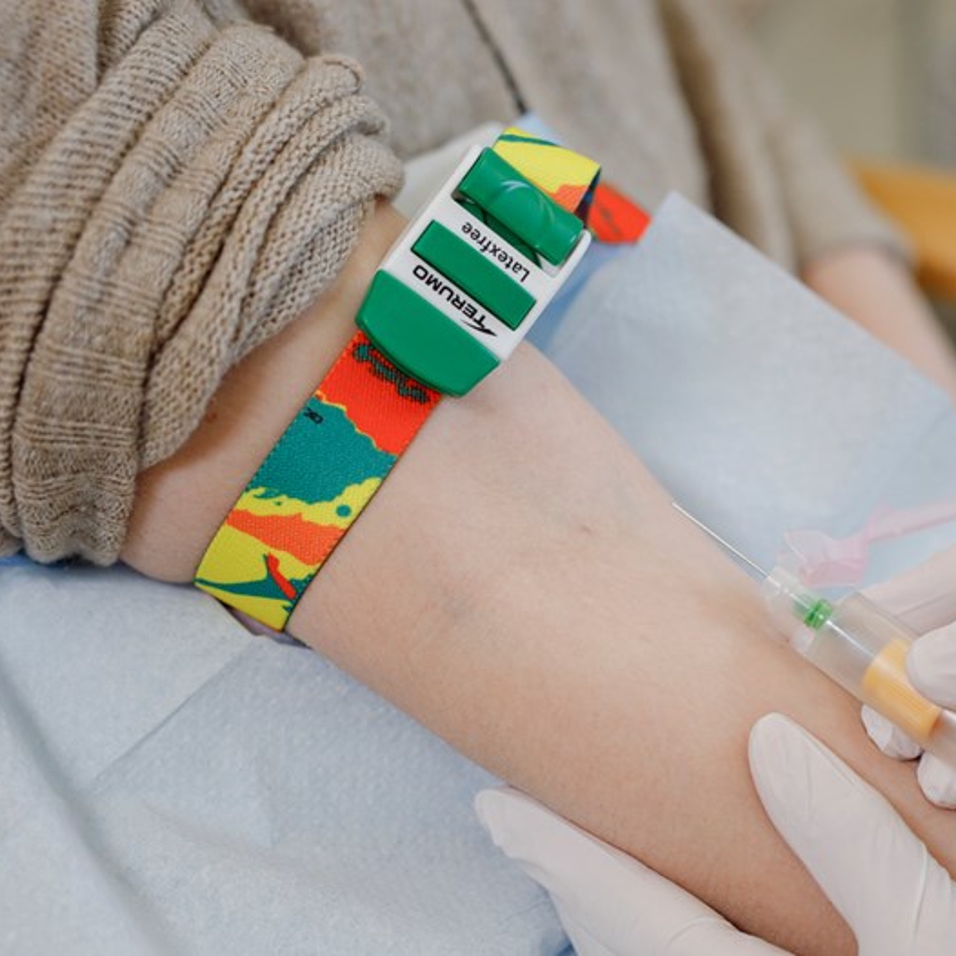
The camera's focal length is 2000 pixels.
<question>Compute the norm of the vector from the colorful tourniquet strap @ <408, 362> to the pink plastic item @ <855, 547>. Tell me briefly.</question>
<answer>approx 0.141 m</answer>
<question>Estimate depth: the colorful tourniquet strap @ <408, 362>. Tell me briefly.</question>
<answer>About 0.484 m.</answer>
